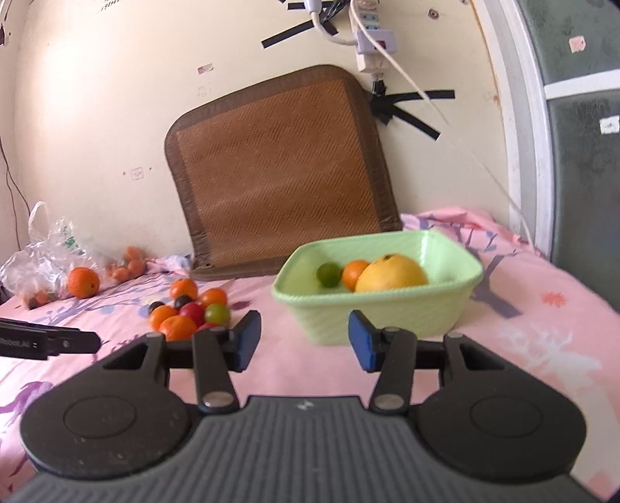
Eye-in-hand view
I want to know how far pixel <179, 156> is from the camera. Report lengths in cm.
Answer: About 49.9 centimetres.
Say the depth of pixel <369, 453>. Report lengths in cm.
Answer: The depth is 4.0 centimetres.
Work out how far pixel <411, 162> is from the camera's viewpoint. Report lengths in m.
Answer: About 0.467 metres.
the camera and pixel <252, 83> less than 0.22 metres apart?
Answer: nope
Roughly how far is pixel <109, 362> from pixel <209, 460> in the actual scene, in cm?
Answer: My estimate is 4.6 centimetres.
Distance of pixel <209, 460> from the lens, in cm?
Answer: That's 3.8 centimetres.
